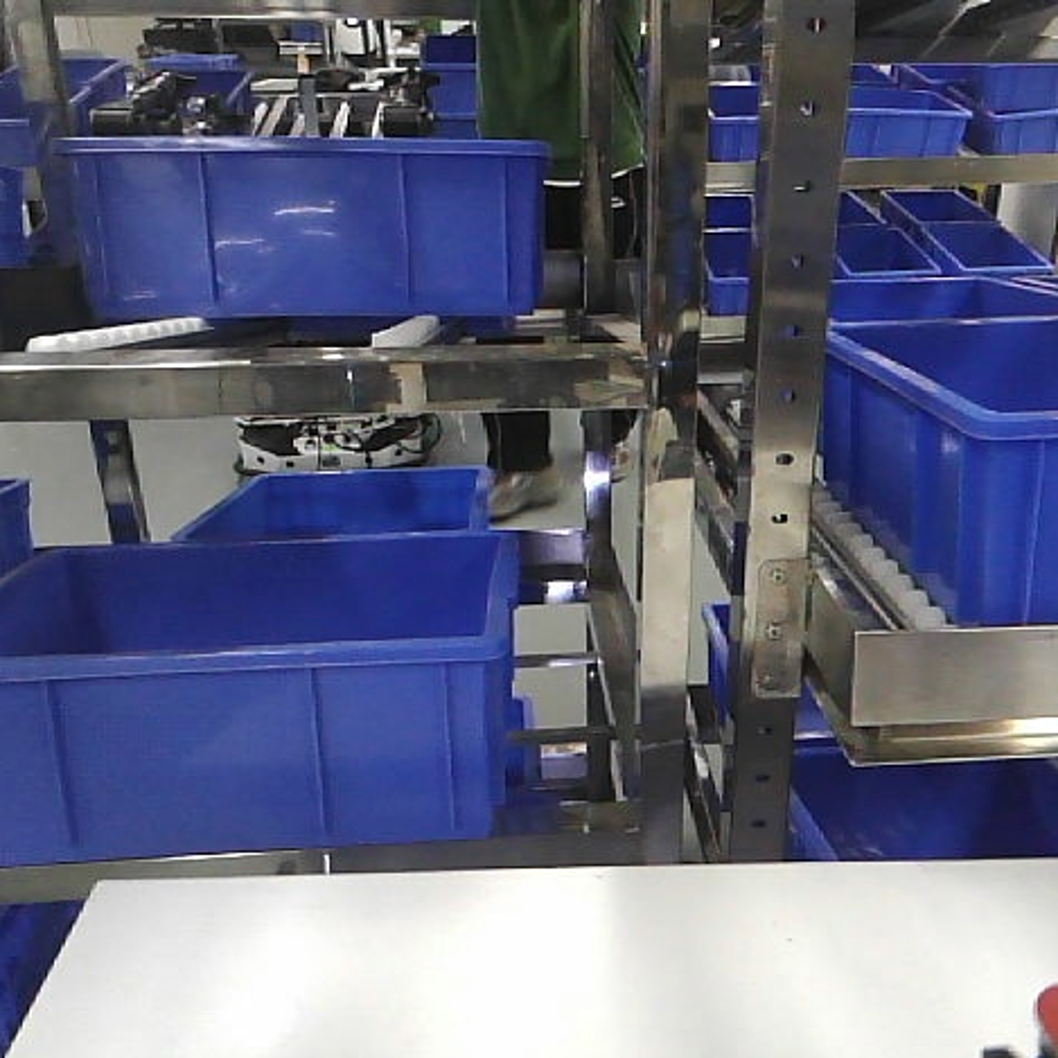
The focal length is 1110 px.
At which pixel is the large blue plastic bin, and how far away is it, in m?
(233, 693), 0.847 m
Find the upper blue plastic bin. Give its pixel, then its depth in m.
(168, 226), 1.112 m
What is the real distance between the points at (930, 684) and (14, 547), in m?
1.220
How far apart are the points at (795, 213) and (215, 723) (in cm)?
57.1
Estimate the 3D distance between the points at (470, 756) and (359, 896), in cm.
14.3
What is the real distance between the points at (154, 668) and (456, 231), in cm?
53.5
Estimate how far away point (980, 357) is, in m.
1.170
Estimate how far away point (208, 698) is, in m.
0.849
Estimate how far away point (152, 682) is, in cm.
84.1
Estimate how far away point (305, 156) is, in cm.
109.9
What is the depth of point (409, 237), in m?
1.125
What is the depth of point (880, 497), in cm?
98.7
